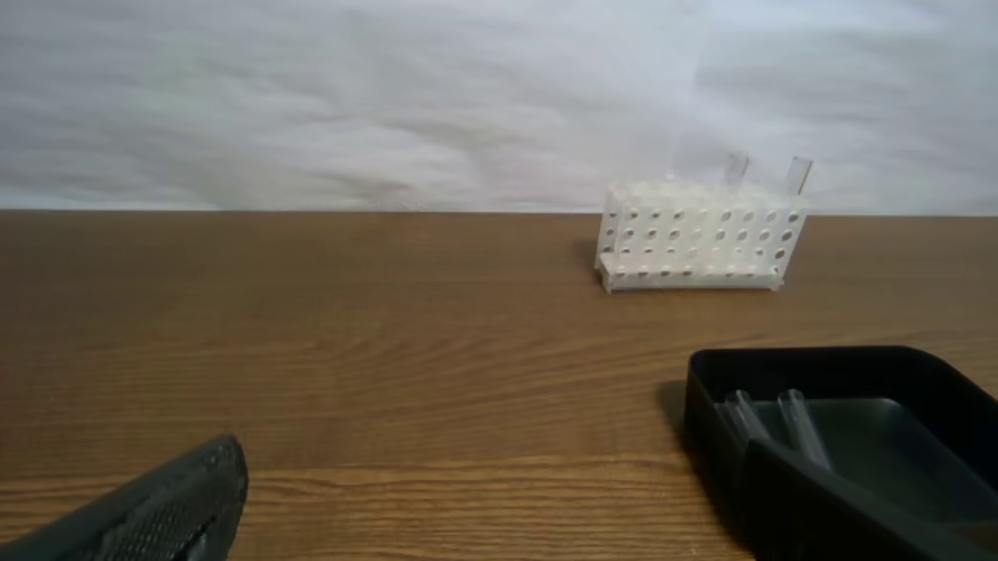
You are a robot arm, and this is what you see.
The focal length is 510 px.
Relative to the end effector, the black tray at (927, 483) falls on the right.
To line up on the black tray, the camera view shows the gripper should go down.
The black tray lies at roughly 30.6 cm from the camera.
